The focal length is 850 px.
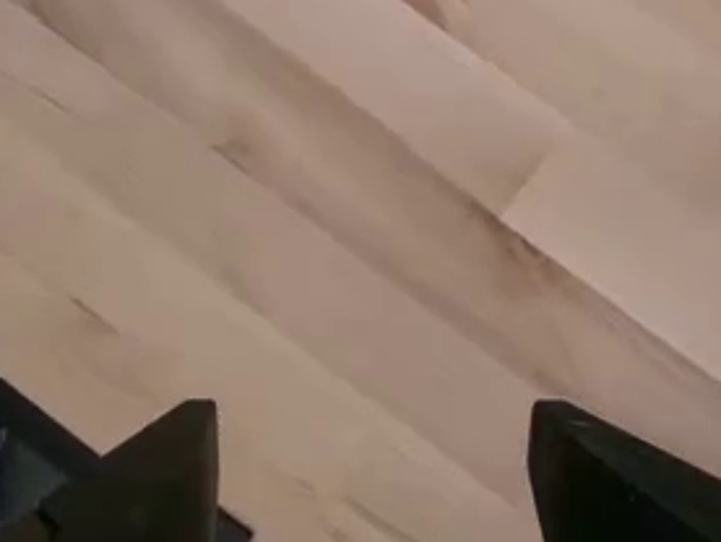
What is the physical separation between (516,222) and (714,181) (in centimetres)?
7.4

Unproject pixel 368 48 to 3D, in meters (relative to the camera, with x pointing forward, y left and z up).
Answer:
(0.339, -0.002, 0.089)

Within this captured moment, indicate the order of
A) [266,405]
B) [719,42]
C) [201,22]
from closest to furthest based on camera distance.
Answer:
[719,42], [201,22], [266,405]

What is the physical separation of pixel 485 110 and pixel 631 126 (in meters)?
0.055

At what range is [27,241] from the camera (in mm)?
376

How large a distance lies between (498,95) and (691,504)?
10.77 inches

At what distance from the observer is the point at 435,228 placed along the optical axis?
0.346 m

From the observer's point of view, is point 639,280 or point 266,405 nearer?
point 639,280

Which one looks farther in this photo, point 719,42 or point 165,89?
point 165,89

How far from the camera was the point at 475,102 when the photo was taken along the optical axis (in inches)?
13.24

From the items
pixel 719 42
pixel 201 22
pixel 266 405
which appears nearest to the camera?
pixel 719 42

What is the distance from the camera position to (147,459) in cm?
8.4

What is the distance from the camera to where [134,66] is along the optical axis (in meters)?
0.355

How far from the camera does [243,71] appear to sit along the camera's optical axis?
1.143ft

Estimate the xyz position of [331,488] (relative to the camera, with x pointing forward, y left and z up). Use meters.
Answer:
(0.372, 0.013, -0.096)

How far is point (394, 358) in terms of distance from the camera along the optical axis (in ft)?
1.173

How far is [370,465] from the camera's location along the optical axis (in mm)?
367

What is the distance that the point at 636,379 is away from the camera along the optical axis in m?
0.343

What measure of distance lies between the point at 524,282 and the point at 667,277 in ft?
0.177

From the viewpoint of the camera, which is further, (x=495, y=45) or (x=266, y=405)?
(x=266, y=405)

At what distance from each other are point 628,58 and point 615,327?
103mm

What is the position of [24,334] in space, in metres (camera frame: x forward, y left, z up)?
(0.384, 0.158, -0.030)

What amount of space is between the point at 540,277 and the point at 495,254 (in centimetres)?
2.0
